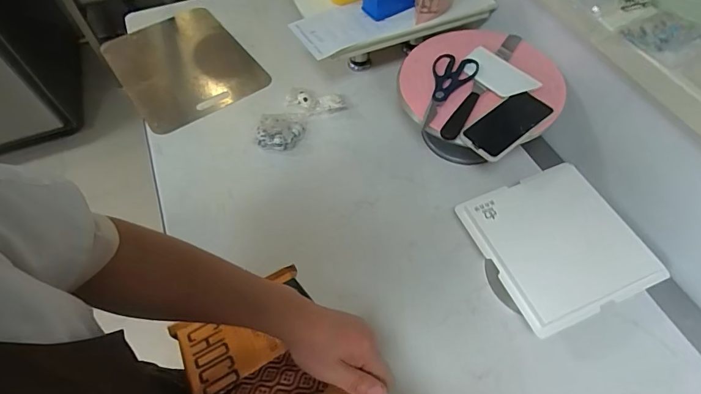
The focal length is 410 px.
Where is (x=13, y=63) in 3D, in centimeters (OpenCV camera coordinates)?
(-129.1, -51.2, 157.5)

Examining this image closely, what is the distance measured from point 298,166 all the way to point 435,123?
12.01 inches

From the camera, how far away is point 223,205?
2.675ft

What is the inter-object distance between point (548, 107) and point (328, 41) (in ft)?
1.446

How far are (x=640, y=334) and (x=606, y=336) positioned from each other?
51mm

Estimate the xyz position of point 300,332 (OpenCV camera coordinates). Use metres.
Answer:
(-0.053, 0.143, 0.435)

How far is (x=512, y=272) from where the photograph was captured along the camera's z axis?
638 mm

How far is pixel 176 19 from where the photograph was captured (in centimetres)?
123.3

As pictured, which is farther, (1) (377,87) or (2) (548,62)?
(1) (377,87)

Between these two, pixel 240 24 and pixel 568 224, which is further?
pixel 240 24

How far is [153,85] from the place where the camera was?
3.541 ft

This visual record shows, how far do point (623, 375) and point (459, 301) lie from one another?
256mm

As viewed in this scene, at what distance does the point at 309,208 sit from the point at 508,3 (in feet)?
1.985

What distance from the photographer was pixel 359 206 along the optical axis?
799 millimetres

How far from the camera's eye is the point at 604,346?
645mm

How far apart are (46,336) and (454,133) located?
59.5cm

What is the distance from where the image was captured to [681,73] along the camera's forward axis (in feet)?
1.889

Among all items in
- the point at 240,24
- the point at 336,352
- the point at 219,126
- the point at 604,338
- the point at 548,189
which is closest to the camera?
the point at 336,352

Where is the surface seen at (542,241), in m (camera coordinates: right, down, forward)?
(0.311, 0.072, 0.666)

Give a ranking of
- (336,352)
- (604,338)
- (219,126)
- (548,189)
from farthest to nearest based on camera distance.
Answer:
(219,126) → (548,189) → (604,338) → (336,352)

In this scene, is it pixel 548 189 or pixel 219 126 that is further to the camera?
pixel 219 126

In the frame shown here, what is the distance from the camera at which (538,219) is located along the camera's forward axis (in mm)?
689

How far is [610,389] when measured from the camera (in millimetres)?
611
